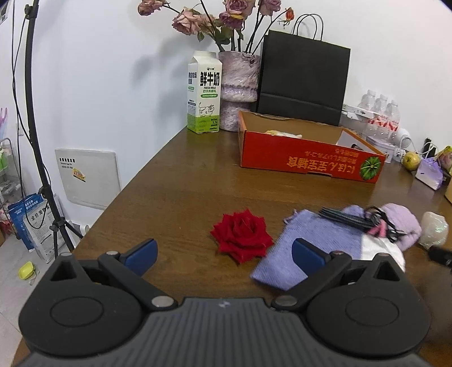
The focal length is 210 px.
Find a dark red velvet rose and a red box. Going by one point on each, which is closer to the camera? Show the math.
Dark red velvet rose: pixel (240, 235), depth ≈ 20.0 cm
Red box: pixel (330, 150), depth ≈ 36.4 cm
Compare the depths: 20.0 < 36.4
Closer to the camera: dark red velvet rose
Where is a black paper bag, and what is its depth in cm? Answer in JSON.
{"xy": [303, 73], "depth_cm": 50.8}
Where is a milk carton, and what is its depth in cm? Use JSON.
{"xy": [204, 66], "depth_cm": 48.2}
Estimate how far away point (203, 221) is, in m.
0.255
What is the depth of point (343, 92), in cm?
50.1
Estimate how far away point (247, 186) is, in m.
0.337
